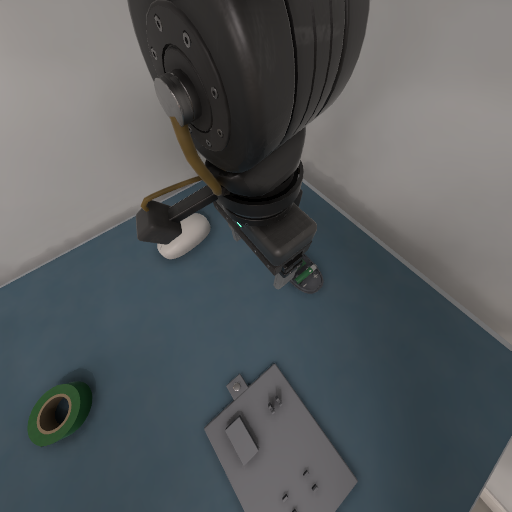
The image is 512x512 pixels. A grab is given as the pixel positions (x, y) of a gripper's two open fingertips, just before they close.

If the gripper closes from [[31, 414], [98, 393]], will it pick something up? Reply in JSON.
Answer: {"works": true}

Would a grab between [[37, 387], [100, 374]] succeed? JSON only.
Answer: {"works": false, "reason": "slips"}

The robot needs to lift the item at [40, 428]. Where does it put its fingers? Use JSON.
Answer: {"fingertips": [[60, 450], [68, 374]]}

